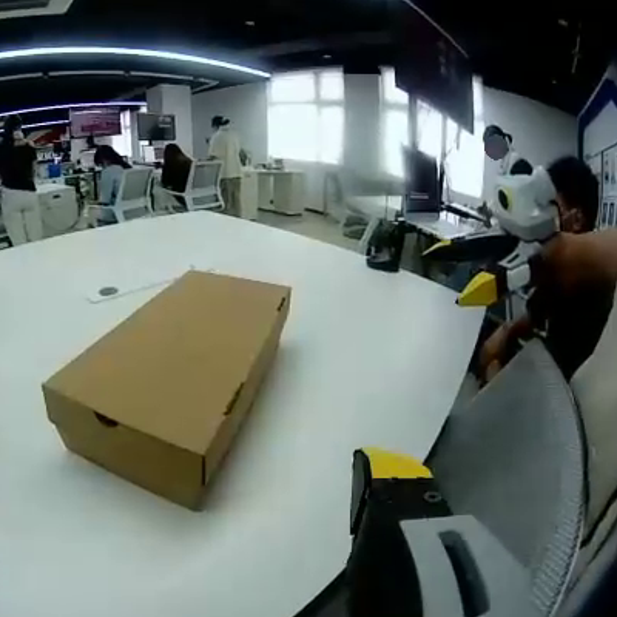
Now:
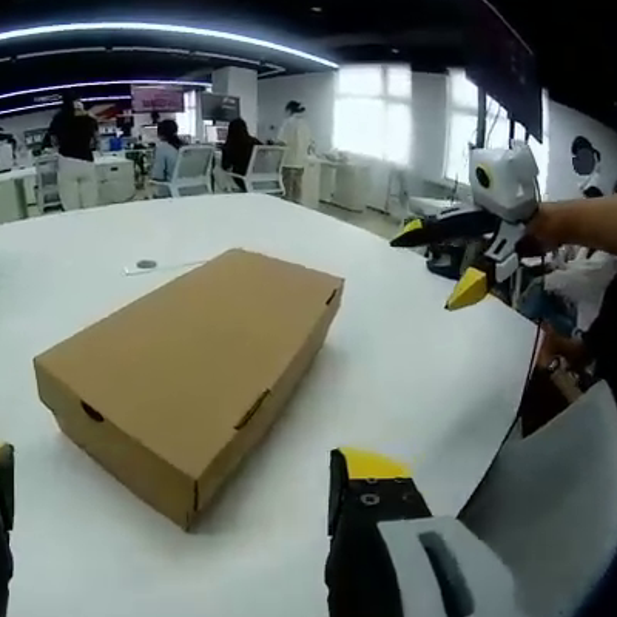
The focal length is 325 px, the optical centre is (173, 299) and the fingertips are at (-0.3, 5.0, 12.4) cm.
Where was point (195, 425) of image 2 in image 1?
[191, 416]
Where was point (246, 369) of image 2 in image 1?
[221, 369]
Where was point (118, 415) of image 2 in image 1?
[128, 418]
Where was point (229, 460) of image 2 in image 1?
[223, 440]
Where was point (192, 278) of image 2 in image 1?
[161, 301]
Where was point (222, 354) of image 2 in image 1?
[201, 360]
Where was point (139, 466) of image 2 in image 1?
[149, 458]
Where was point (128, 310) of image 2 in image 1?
[115, 334]
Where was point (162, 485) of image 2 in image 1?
[169, 471]
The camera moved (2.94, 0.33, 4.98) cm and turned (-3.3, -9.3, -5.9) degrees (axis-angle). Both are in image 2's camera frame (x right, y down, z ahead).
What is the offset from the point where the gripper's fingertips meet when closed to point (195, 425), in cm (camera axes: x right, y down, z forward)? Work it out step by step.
Match in image 1: (191, 416)
Lens distortion: small
Without the rotation = (191, 416) rotated by (3.3, 9.3, 5.9) degrees = (233, 401)
Parallax in x = 233 - 195 = 38 px
Pixels from centre = 233 - 173 = 60 px
Depth = (focal length * move right - pixels from centre * move ahead) / parallax = (325 * 2.94 - 60 * 4.98) / 38 = (955.5 - 298.8) / 38 = 656.7 / 38 = 17.3 cm
Right of the camera: about 1.2 cm
Down from the camera: about 7.1 cm
Offset = (right, down, depth) - fingertips = (1.2, 7.1, 17.3) - (-0.3, 5.0, 12.4) = (1.5, 2.1, 4.9) cm
If I closed now, would that point be between the fingertips? no
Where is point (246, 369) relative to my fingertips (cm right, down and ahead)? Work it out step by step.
Match in image 1: (221, 369)
Lens distortion: small
Without the rotation = (221, 369) rotated by (3.3, 9.3, 5.9) degrees = (269, 359)
Parallax in x = 269 - 246 = 23 px
Pixels from centre = 269 - 173 = 96 px
Depth = (focal length * move right - pixels from centre * move ahead) / parallax = (325 * 2.94 - 96 * 4.98) / 23 = (955.5 - 478.08) / 23 = 477.42 / 23 = 20.8 cm
Right of the camera: about 4.8 cm
Down from the camera: about 4.6 cm
Offset = (right, down, depth) - fingertips = (4.8, 4.6, 20.8) - (-0.3, 5.0, 12.4) = (5.1, -0.4, 8.4) cm
If I closed now, would that point be between the fingertips? no
